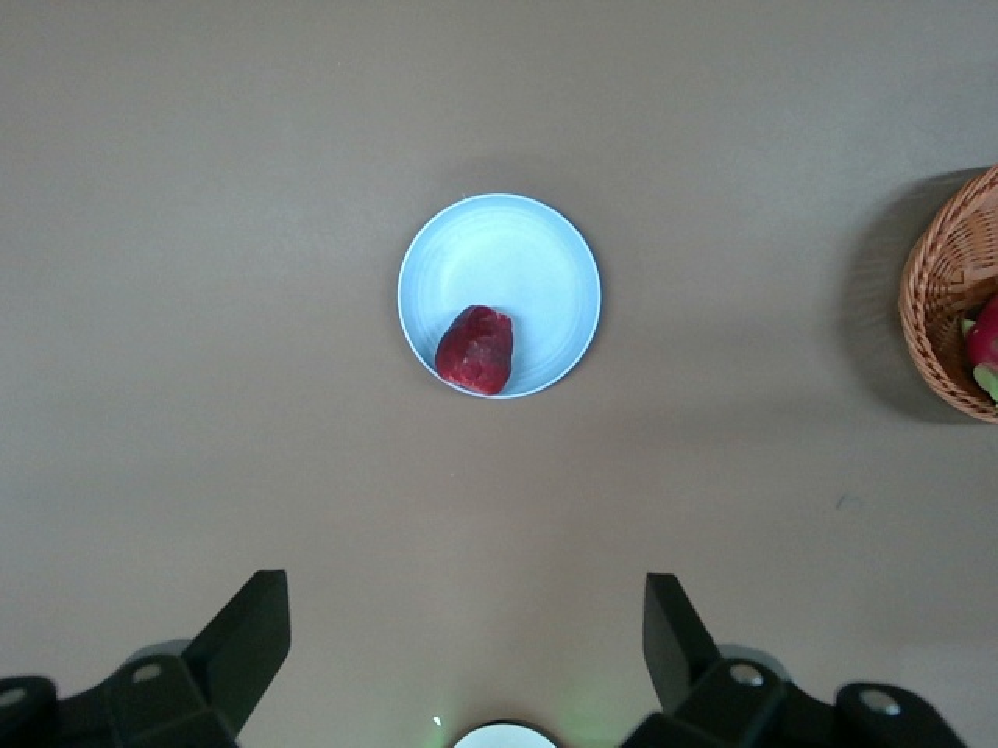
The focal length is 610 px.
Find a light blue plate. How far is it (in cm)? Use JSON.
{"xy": [504, 253], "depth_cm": 60.3}
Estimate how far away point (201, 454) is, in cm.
66.4
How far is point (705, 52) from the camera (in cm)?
56.4
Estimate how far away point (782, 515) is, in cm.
64.3
